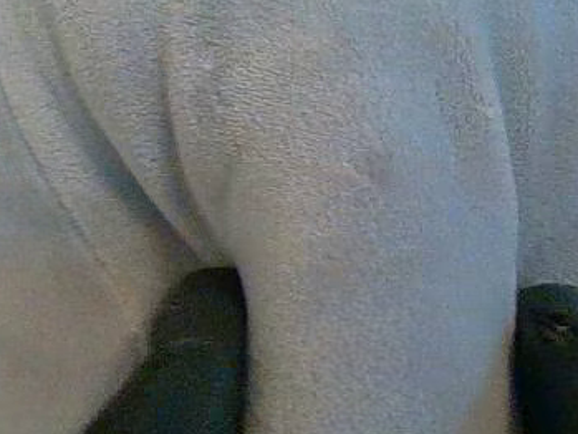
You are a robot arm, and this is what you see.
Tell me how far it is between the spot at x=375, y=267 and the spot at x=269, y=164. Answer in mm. Roughly 17 mm in a straight line.
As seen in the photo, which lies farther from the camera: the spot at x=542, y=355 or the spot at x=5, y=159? Looks like the spot at x=5, y=159.
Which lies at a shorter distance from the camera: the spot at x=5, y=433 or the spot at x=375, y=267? The spot at x=375, y=267 is closer.
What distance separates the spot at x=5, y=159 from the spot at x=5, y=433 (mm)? Somewhere around 44 mm.
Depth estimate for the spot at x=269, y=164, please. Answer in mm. Estimated at 79 mm.
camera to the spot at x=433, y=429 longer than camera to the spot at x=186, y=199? Nope
